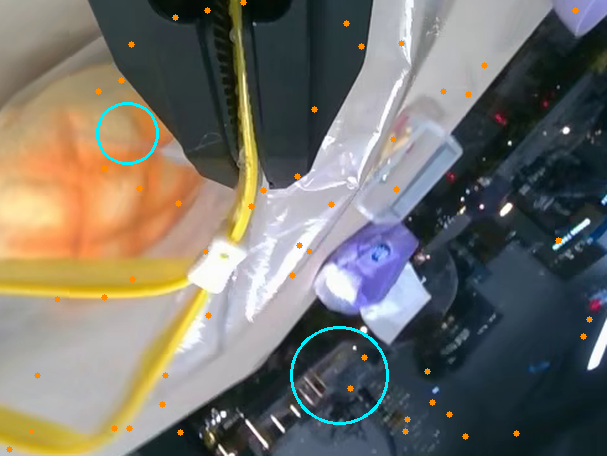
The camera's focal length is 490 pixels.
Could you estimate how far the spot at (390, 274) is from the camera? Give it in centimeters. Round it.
~58 centimeters
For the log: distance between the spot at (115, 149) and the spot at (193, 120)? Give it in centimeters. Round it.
~7 centimeters
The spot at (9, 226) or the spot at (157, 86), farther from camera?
the spot at (9, 226)
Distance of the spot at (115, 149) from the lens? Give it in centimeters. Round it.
~13 centimeters
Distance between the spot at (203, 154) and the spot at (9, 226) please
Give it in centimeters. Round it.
~8 centimeters
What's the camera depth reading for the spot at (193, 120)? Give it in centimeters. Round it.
~7 centimeters
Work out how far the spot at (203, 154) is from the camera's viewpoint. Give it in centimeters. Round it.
~8 centimeters
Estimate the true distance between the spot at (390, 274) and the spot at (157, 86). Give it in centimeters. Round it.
~53 centimeters
